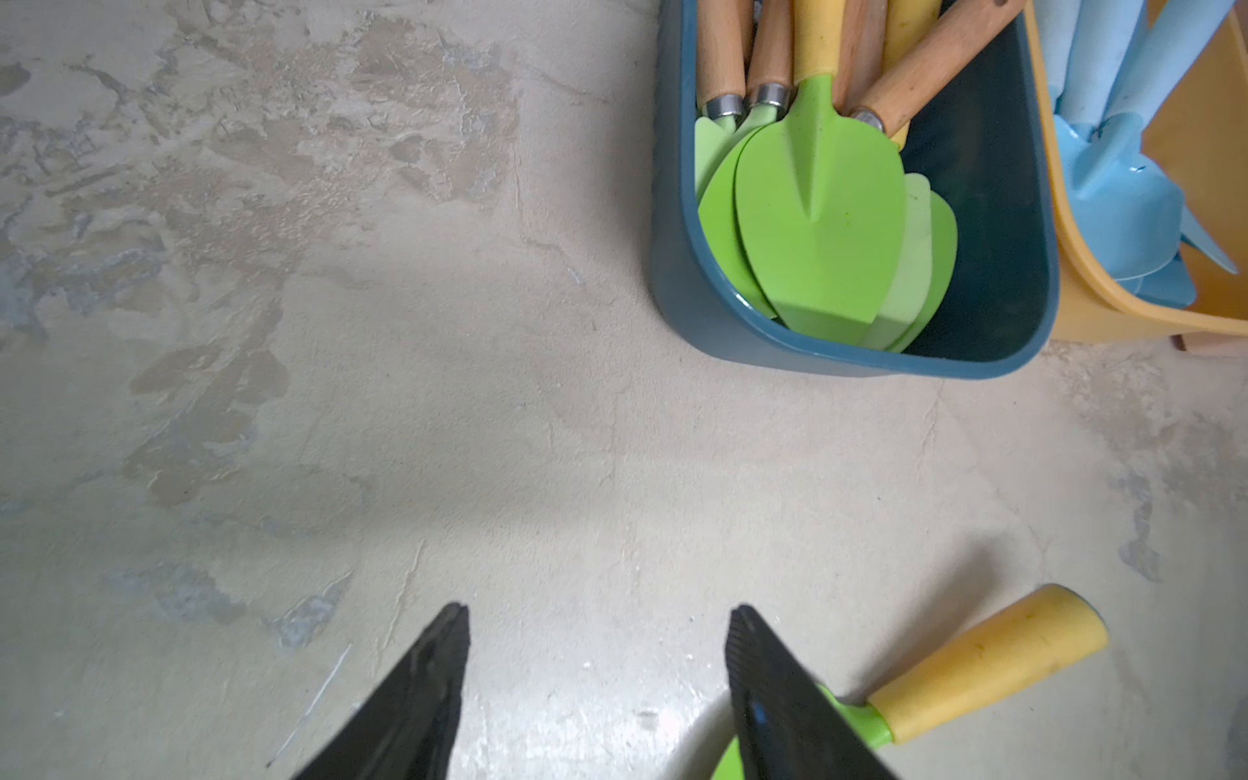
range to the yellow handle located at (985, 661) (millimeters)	184
